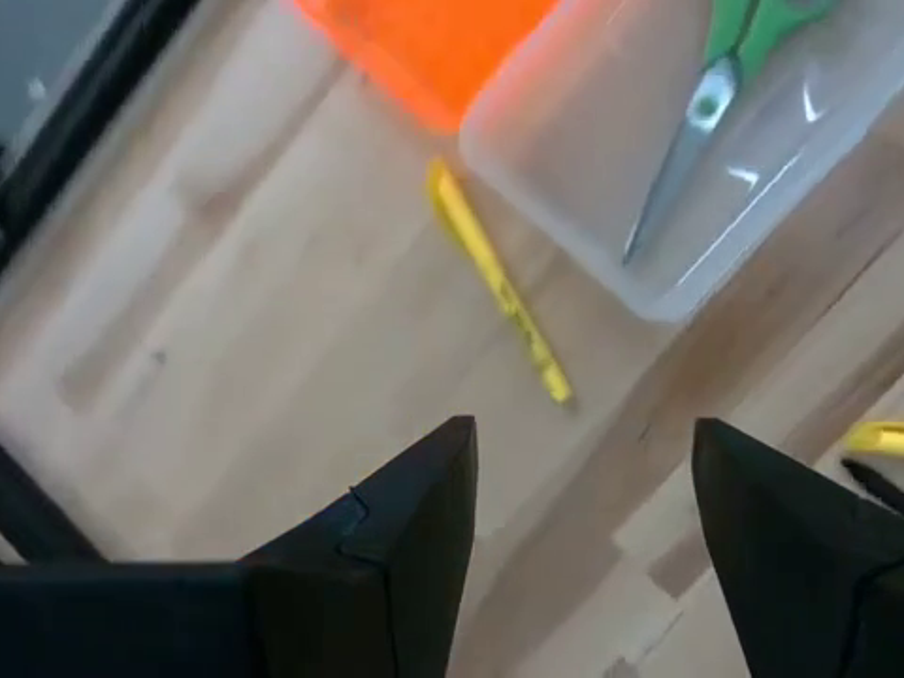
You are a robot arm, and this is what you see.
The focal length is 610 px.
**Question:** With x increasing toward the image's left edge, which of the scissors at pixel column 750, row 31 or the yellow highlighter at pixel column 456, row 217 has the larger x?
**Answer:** the yellow highlighter

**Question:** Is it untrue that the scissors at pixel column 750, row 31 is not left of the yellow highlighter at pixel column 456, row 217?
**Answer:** no

